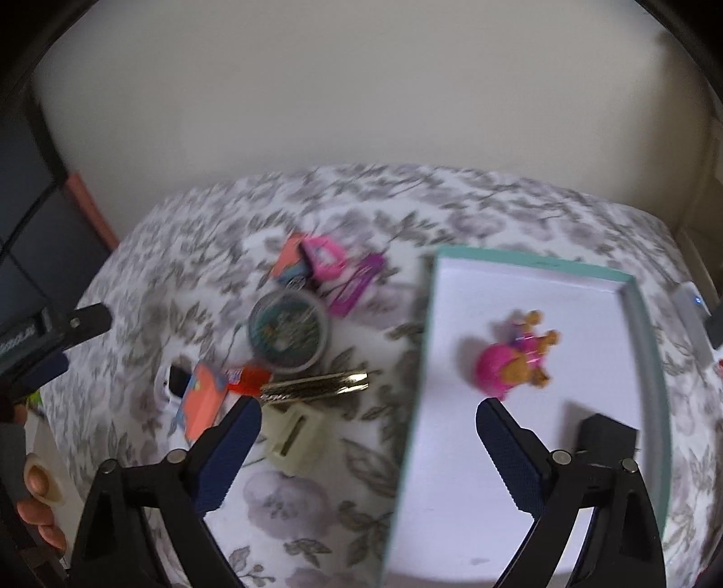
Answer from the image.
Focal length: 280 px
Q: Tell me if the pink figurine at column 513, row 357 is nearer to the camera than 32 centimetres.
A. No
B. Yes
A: B
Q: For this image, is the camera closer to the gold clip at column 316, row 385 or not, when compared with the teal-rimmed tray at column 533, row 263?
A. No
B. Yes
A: B
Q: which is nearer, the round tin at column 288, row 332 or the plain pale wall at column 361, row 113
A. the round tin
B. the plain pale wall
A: A
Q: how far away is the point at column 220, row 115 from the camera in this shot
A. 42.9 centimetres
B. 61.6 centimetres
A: A
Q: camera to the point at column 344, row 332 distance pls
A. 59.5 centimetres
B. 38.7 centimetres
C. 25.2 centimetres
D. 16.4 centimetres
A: C
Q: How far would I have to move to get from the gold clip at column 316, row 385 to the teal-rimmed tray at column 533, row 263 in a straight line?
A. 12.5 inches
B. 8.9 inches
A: B
